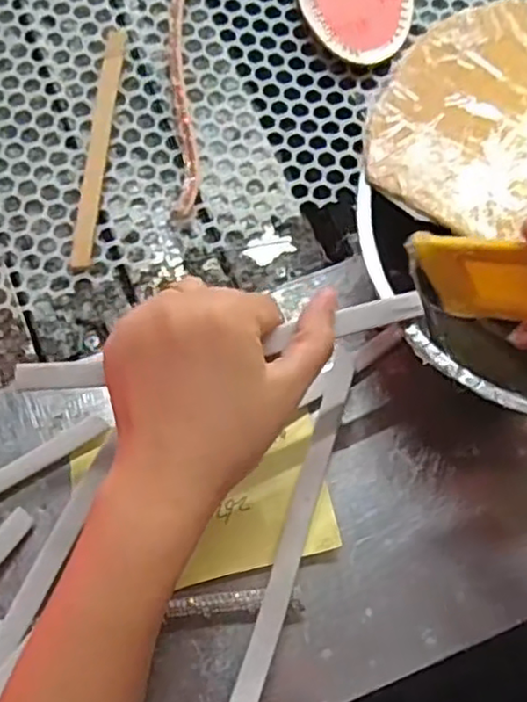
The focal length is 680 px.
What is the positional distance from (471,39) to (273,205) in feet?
0.49

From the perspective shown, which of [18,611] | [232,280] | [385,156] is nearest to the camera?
[18,611]

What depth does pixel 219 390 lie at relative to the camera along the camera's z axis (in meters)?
0.28

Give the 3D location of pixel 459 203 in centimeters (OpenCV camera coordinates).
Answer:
(10.3, -7.6, 38.1)

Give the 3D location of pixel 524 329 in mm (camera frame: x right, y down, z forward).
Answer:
(109, -7, 294)

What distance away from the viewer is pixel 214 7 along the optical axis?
536mm

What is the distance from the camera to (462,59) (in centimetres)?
41.3

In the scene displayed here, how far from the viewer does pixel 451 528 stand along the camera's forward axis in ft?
1.25

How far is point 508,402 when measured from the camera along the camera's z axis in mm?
343

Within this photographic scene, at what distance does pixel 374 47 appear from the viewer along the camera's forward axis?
20.27 inches

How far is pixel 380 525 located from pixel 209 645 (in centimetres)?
11.5

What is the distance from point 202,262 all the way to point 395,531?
8.49 inches

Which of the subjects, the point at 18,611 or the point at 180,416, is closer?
the point at 180,416

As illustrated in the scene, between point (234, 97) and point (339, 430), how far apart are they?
0.847 ft

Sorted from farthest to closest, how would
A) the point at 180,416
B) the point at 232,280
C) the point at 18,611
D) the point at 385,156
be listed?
1. the point at 232,280
2. the point at 385,156
3. the point at 18,611
4. the point at 180,416

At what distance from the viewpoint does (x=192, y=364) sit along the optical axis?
28.0 cm

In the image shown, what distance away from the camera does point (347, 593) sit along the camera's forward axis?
14.22 inches

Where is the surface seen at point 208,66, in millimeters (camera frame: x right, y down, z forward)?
(-40, -199, 518)

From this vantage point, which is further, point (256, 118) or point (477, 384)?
point (256, 118)

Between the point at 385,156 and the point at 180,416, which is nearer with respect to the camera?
the point at 180,416

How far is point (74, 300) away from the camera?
1.465 ft

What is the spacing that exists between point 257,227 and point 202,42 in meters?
0.15
